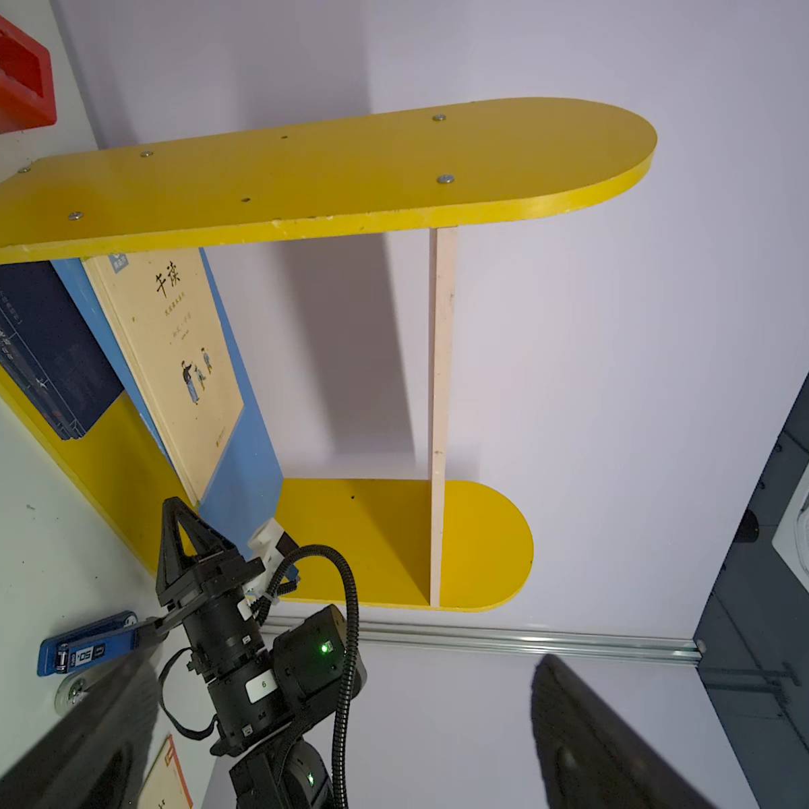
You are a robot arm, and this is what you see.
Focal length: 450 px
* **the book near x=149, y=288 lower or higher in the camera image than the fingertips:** higher
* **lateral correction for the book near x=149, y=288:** left 17 centimeters
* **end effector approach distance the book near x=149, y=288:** 35 centimeters
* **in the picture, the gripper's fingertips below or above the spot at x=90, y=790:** above
